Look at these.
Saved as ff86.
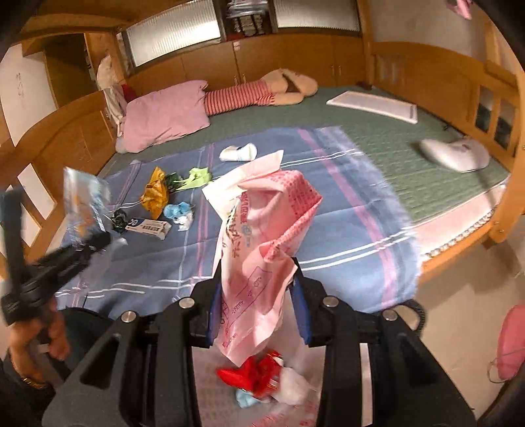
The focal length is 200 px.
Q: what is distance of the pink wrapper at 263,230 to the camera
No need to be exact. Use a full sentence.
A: Relative to the camera, the pink wrapper at 263,230 sits at a depth of 10 cm.
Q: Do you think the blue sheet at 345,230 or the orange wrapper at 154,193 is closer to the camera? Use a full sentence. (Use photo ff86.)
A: Depth-wise, of the blue sheet at 345,230 and the orange wrapper at 154,193, the nearer is the blue sheet.
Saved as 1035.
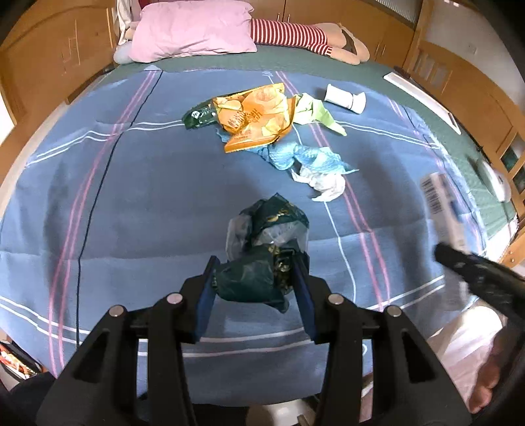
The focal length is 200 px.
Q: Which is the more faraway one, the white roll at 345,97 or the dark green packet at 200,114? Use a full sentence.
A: Comparing how far the white roll at 345,97 and the dark green packet at 200,114 are from the camera, the farther is the white roll.
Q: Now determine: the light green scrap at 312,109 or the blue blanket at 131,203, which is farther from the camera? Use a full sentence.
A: As for the light green scrap at 312,109 and the blue blanket at 131,203, the farther away is the light green scrap.
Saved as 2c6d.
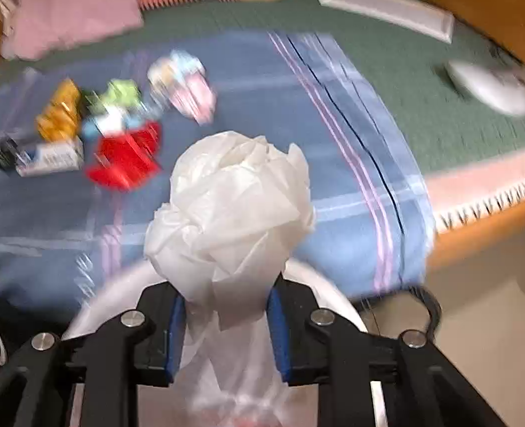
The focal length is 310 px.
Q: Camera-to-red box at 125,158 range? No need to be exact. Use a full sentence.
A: The camera sees the red box at 125,158 at a depth of 38 cm.
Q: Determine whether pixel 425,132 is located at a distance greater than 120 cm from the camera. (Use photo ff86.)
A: No
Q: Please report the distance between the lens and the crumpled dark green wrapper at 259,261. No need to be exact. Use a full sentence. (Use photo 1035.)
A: The estimated depth of the crumpled dark green wrapper at 259,261 from the camera is 10 cm.
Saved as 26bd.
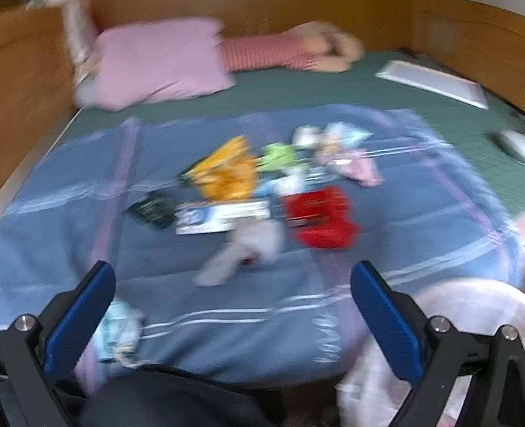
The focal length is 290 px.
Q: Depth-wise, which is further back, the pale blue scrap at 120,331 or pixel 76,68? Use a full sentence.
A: For the pale blue scrap at 120,331 versus pixel 76,68, the deeper object is pixel 76,68.
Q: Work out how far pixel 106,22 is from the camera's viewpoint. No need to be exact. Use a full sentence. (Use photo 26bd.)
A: From where the picture was taken, pixel 106,22 is about 108 cm away.
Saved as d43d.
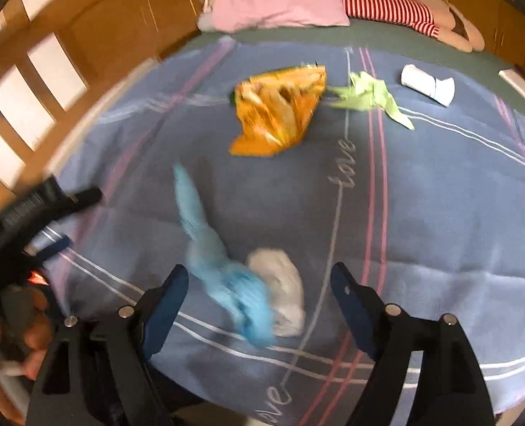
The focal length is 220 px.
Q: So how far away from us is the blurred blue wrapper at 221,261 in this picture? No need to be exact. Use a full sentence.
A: Seen from the camera, the blurred blue wrapper at 221,261 lies at a depth of 17 cm.
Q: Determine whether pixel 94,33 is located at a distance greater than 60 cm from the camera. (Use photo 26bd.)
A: Yes
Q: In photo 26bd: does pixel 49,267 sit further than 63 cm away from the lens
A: No
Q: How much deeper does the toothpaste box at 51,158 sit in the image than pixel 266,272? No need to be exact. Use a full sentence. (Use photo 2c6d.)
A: The additional distance from the camera to the toothpaste box at 51,158, beyond pixel 266,272, is 30 cm.
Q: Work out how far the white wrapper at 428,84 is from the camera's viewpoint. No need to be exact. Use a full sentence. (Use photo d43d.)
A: The white wrapper at 428,84 lies at roughly 22 cm from the camera.
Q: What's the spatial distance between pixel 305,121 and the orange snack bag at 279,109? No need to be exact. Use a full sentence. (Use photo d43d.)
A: Going straight from pixel 305,121 to the orange snack bag at 279,109 covers 3 cm.
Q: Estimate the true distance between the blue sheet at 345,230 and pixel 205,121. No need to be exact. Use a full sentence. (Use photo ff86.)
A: The blue sheet at 345,230 and pixel 205,121 are 89 cm apart.
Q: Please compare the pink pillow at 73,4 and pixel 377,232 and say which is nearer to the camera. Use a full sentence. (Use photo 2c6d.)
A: Of the pink pillow at 73,4 and pixel 377,232, the one in front from the camera's view is pixel 377,232.
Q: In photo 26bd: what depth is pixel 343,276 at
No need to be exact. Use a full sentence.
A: From the lens, pixel 343,276 is about 38 cm away.
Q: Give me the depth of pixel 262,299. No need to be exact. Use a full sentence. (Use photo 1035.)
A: The estimated depth of pixel 262,299 from the camera is 9 cm.
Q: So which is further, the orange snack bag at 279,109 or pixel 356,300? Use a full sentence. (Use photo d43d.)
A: Out of the orange snack bag at 279,109 and pixel 356,300, the one further from the camera is the orange snack bag at 279,109.
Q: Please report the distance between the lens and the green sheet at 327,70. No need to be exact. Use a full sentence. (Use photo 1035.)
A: Looking through the camera, the green sheet at 327,70 is about 55 cm away.
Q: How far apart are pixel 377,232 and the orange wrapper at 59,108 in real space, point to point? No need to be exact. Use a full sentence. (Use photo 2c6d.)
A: Measured in 3D, the distance from pixel 377,232 to the orange wrapper at 59,108 is 52 cm.
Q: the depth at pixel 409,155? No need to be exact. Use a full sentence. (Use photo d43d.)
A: From the lens, pixel 409,155 is about 20 cm away.
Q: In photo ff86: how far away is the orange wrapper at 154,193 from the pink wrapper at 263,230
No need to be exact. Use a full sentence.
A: Taking depth into account, the pink wrapper at 263,230 and the orange wrapper at 154,193 are 44 cm apart.
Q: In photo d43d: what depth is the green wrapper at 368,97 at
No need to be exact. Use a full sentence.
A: Along the camera's viewing axis, the green wrapper at 368,97 is 22 cm out.
